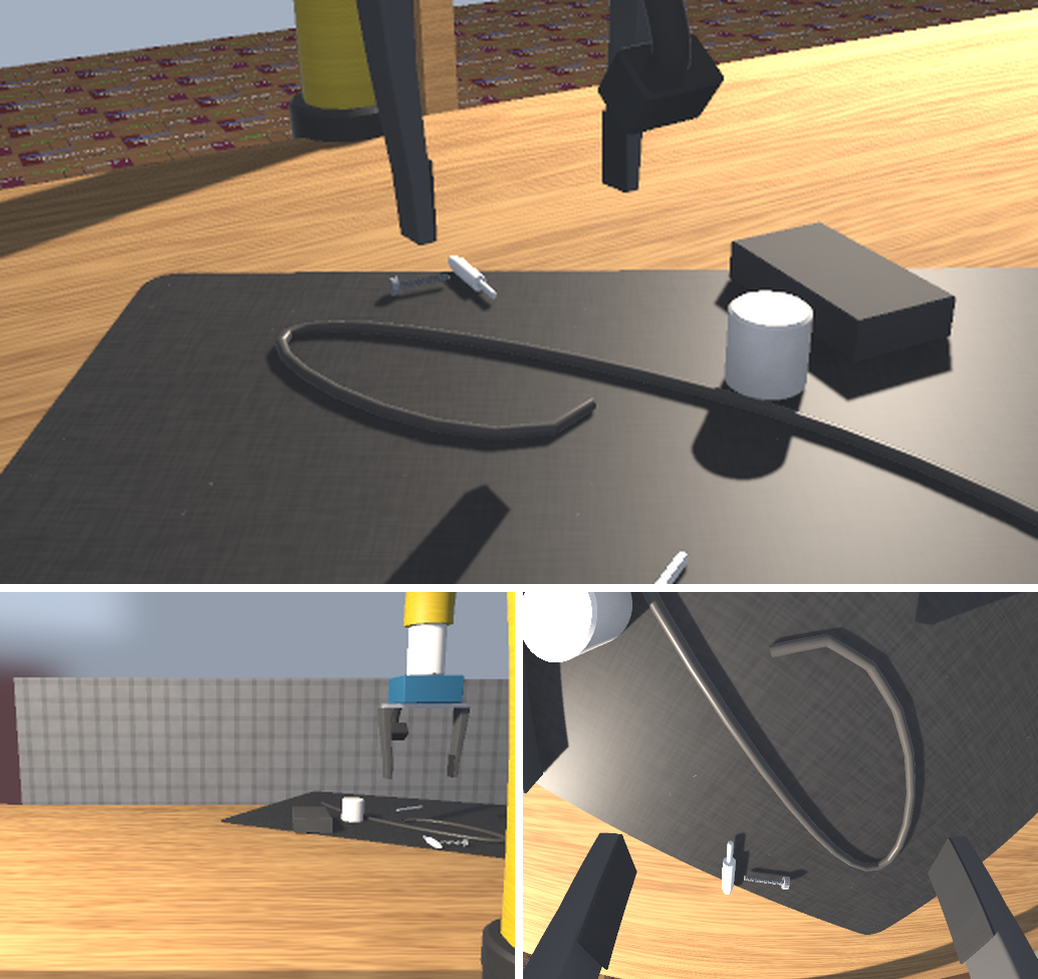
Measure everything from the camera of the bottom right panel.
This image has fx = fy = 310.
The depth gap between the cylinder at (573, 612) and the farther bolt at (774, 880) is 0.133 metres.
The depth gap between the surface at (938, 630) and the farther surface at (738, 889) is 0.100 metres.
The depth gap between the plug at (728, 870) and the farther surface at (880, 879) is 0.031 metres.
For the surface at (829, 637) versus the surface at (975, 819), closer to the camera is the surface at (829, 637).
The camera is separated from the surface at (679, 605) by 0.115 metres.
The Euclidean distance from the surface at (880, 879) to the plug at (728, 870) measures 0.119 metres.
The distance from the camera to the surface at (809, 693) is 0.144 metres.
